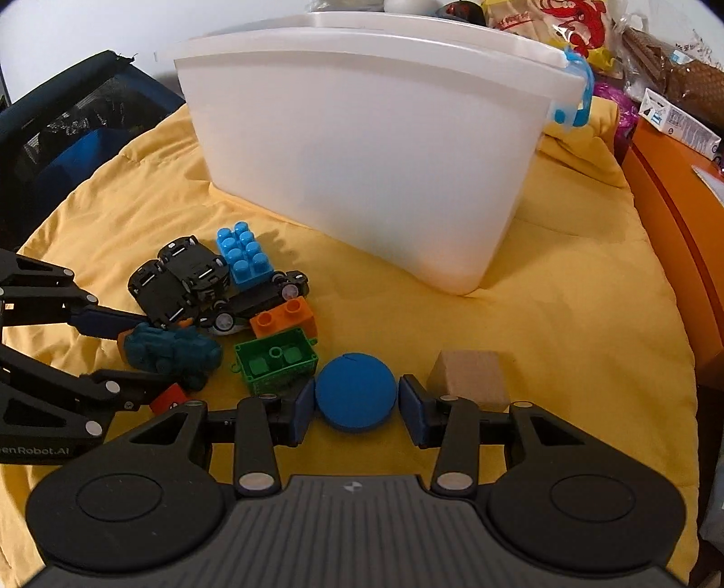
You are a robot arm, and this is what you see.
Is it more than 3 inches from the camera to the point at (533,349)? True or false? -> True.
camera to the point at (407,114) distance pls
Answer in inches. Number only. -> 5.0
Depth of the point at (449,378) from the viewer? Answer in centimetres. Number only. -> 14.1
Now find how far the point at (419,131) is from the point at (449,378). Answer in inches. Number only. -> 4.3
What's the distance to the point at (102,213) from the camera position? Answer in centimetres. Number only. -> 26.2
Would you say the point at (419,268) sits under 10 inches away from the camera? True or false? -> True.
